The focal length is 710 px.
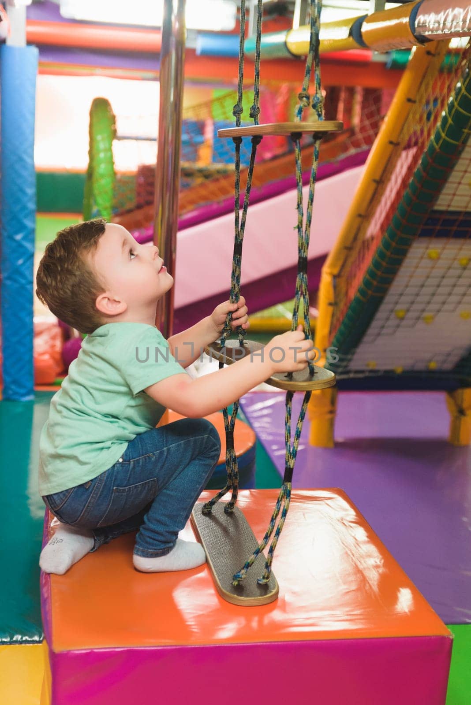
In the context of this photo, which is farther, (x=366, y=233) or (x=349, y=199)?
(x=349, y=199)

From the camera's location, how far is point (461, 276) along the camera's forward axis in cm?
248

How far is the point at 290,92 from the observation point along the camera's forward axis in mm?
7336

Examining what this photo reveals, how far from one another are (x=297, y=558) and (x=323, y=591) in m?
0.13

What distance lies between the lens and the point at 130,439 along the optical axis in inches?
51.8

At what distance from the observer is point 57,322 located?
4008mm

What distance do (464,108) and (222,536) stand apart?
1.30m

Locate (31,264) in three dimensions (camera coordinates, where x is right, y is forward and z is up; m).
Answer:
(-0.94, 3.25, 0.41)

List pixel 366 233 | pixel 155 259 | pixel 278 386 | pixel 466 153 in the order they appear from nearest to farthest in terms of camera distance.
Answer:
pixel 278 386, pixel 155 259, pixel 466 153, pixel 366 233

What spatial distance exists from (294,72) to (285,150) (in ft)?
1.97

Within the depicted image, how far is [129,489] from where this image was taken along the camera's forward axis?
127 cm

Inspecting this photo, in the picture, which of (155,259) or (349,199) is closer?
(155,259)

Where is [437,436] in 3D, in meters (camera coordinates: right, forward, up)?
(0.85, 2.98, -0.35)

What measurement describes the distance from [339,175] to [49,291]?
10.2 ft

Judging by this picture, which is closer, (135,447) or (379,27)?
(135,447)

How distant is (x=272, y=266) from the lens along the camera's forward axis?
404 centimetres

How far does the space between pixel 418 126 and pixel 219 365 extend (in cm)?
152

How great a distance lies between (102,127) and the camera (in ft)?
13.0

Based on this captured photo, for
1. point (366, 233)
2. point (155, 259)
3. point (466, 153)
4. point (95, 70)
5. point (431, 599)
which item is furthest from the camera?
point (95, 70)

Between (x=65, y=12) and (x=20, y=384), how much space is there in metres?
2.37

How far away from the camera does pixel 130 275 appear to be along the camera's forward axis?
51.1 inches

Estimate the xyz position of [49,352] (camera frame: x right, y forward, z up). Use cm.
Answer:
(-95, 359, 0)

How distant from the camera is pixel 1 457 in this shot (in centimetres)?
243
